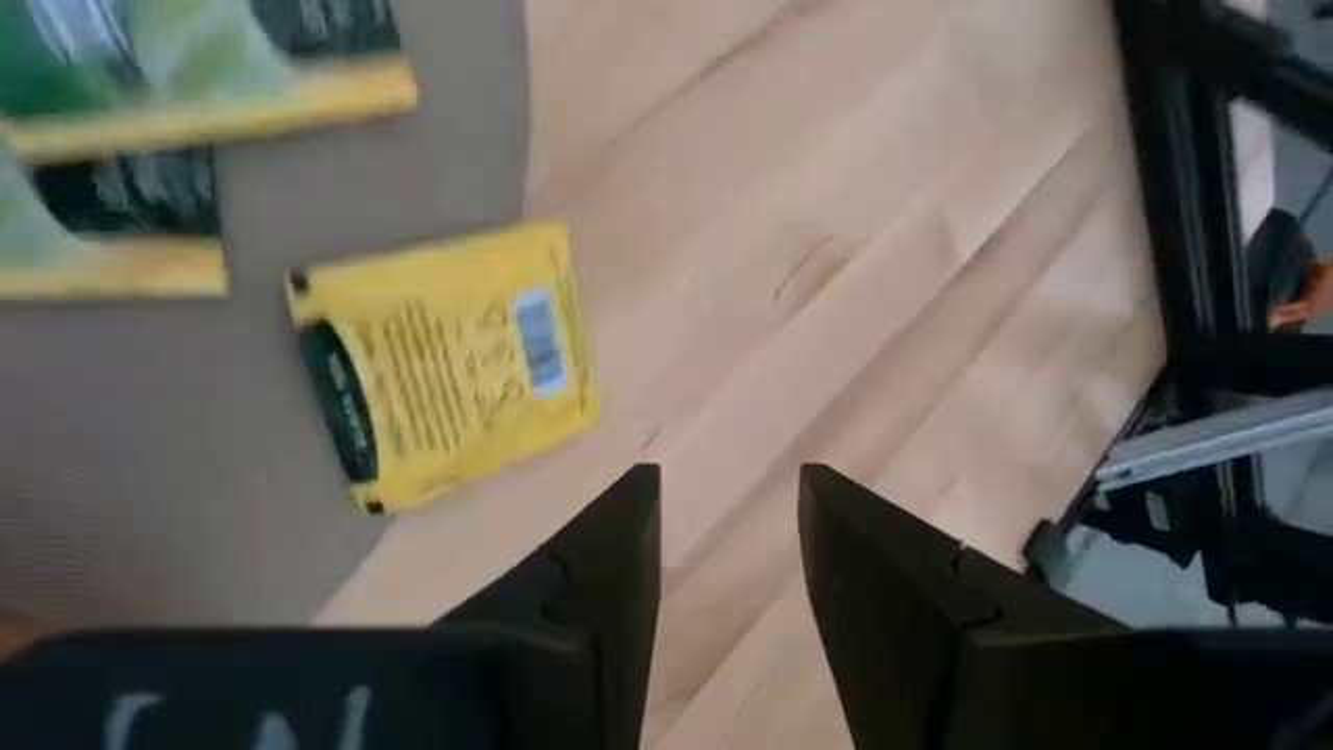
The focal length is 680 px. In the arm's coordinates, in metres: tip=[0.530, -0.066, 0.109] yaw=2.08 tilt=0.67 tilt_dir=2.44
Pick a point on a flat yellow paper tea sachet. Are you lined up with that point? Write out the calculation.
Flat yellow paper tea sachet: at (444, 363)
Where the gripper would land if lowered straight down: (497, 412)
Gap right in the image ≈ -0.015 m
Gap up in the image ≈ 0.015 m
Image right, in the arm's axes = (cos(yaw), sin(yaw)) = (cos(2.08), sin(2.08)) = (-0.487, 0.873)
Image up, in the arm's axes = (-sin(yaw), cos(yaw)) = (-0.873, -0.487)
Move = gap right × image right + gap up × image up = -0.015 × (-0.487, 0.873) + 0.015 × (-0.873, -0.487) = (-0.006, -0.020) m
Goal = tip + move = (0.530, -0.066) + (-0.006, -0.020) = (0.524, -0.086) m
Distance to move = √((-0.006)² + (-0.020)²) = 0.021 m
Lined up (within 0.02 m)? 0.021 ≥ 0.02, so no
